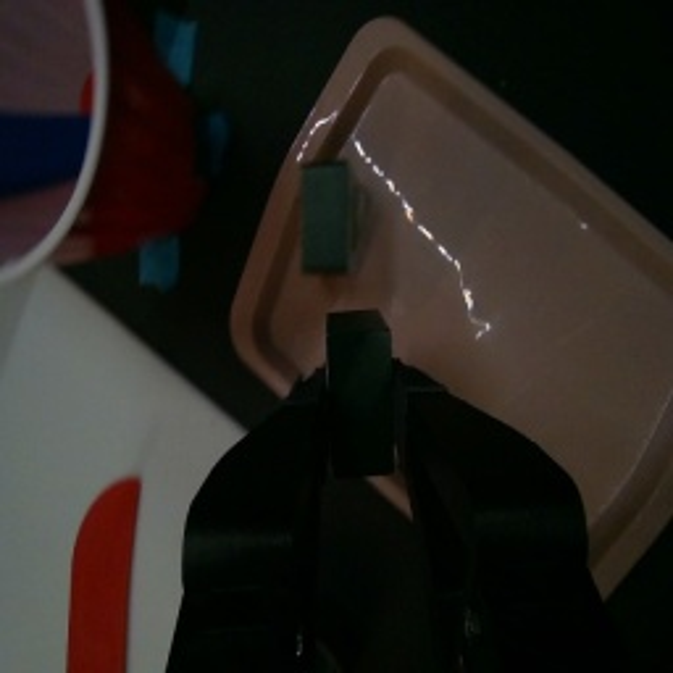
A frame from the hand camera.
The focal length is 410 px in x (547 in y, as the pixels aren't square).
the pink tray at (x=500, y=290) range from camera (meters) = 0.190
point (x=130, y=285) range from camera (meters) = 0.228
point (x=329, y=387) range from camera (meters) = 0.123
point (x=403, y=314) range from camera (meters) = 0.199
point (x=172, y=513) range from camera (meters) = 0.235
